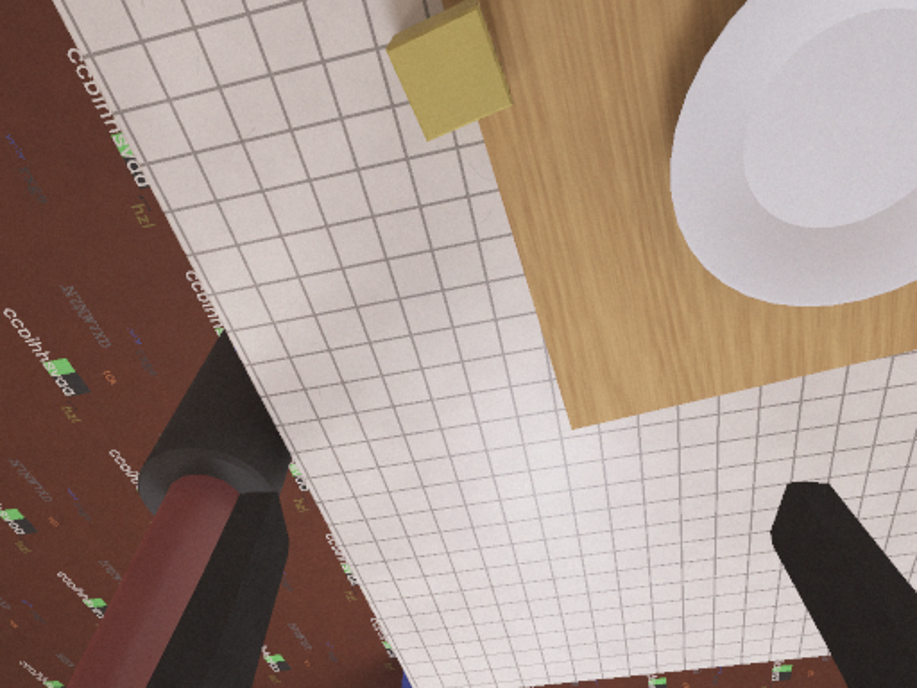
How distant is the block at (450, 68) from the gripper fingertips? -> 19.5 cm
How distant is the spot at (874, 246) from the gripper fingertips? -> 30.2 cm
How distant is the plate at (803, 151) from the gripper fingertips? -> 27.2 cm
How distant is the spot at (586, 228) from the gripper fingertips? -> 24.3 cm
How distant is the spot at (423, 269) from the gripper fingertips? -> 24.7 cm
